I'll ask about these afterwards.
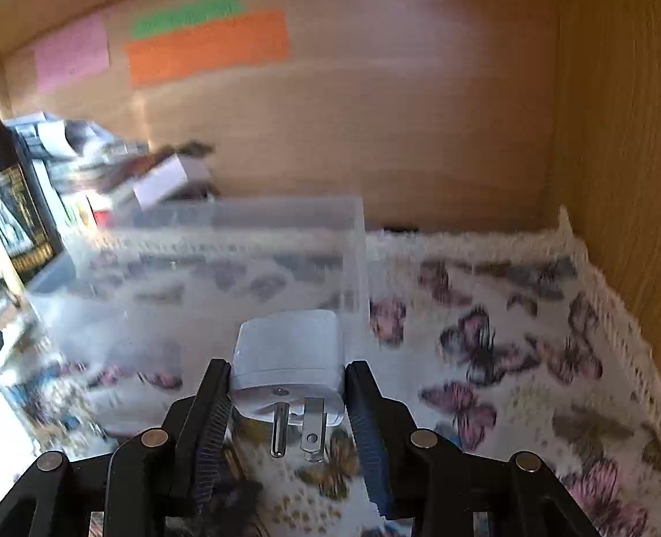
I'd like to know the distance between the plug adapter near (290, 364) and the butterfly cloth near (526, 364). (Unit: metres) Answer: 0.211 m.
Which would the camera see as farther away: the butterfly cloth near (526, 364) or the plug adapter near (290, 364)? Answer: The butterfly cloth.
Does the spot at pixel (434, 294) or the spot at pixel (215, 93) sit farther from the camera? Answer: The spot at pixel (215, 93).
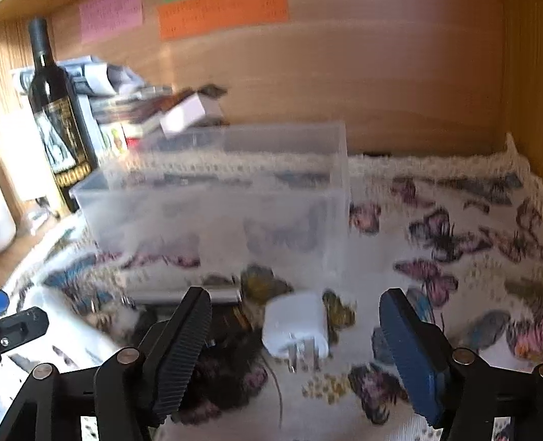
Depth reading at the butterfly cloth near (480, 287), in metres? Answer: 0.200 m.
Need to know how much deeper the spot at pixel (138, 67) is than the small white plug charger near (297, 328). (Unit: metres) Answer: 0.281 m.
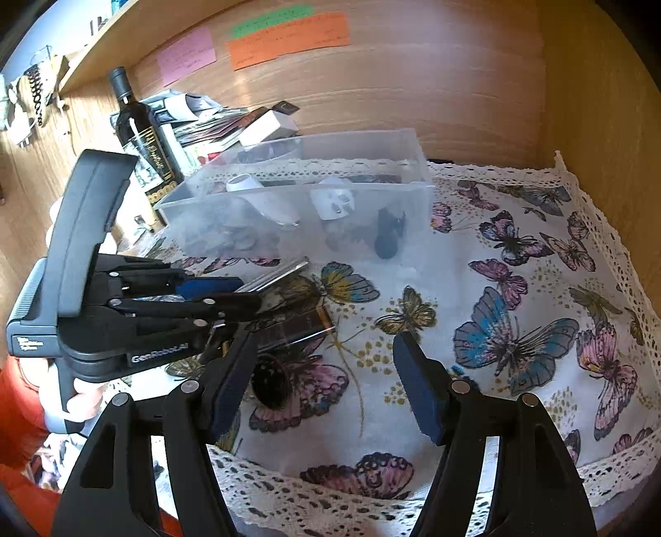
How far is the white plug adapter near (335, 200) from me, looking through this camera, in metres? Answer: 0.169 m.
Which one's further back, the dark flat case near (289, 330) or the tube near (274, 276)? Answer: The tube.
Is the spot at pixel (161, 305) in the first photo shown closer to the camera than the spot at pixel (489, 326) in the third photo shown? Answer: No.
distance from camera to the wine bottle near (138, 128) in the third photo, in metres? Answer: 0.244 m.
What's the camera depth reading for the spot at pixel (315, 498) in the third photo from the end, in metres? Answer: 0.163 m.
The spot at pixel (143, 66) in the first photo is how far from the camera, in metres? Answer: 0.346 m.
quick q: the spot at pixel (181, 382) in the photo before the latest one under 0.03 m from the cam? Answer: No.
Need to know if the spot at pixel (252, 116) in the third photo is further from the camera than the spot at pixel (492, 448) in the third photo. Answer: Yes.
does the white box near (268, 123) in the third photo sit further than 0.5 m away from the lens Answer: No.
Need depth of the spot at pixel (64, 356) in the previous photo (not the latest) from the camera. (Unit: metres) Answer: 0.188 m.
